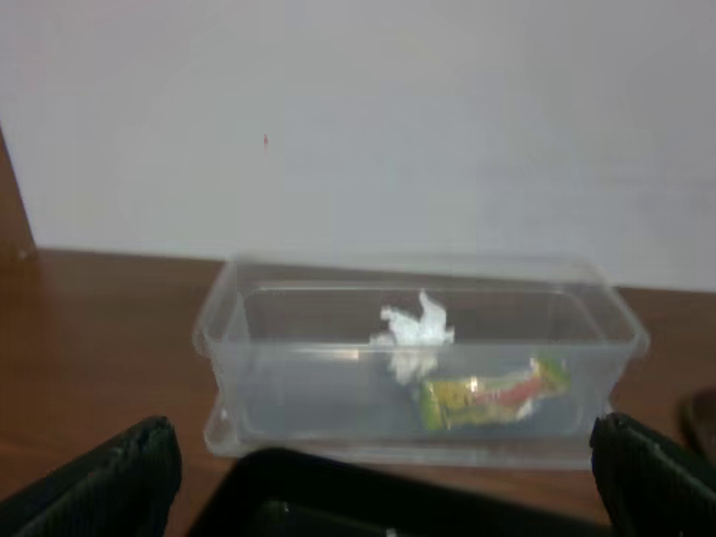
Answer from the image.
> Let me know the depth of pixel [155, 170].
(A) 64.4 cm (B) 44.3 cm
(A) 64.4 cm
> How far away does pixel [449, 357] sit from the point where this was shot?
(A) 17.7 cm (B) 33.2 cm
(B) 33.2 cm
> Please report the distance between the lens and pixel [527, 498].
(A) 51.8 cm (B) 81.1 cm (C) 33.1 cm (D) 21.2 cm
(C) 33.1 cm
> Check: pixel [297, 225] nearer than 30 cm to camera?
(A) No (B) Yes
(A) No
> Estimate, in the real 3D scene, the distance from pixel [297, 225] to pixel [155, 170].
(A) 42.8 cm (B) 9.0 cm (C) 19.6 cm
(C) 19.6 cm
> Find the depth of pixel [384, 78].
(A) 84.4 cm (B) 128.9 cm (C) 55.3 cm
(C) 55.3 cm
